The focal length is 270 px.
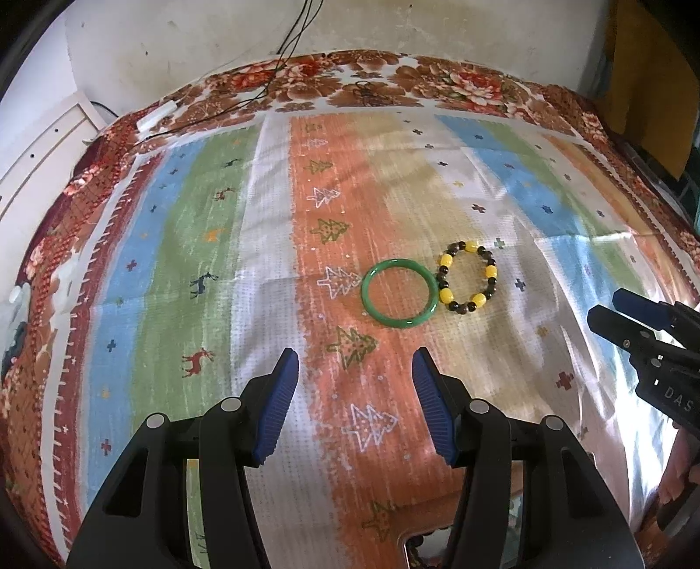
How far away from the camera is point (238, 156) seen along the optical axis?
0.387m

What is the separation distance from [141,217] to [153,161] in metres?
0.215

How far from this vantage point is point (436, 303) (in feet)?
0.778

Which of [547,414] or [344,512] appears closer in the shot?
[344,512]

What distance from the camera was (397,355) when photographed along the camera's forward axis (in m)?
0.220

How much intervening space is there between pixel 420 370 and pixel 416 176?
31.6 cm

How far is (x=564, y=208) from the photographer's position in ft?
1.095

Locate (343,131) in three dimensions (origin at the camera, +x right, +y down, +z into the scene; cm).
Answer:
(-2.0, -28.3, 42.5)

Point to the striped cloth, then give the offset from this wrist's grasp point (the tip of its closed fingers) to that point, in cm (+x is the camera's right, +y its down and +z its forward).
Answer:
(263, 245), offset (-10.1, -8.2, 15.2)

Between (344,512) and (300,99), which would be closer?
(344,512)

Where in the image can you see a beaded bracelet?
(467, 277)

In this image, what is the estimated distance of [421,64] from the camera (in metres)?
0.589

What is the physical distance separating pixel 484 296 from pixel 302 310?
17.3 cm

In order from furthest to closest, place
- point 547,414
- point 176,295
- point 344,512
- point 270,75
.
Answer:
point 270,75, point 176,295, point 547,414, point 344,512

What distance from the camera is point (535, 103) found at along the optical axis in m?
0.587

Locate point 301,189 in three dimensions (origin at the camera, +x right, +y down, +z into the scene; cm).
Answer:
(-7.1, -13.2, 33.6)

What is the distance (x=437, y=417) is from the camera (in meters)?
0.081

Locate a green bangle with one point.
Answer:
(399, 292)

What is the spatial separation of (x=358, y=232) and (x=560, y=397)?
27.4 centimetres

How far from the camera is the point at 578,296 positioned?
24.3 cm
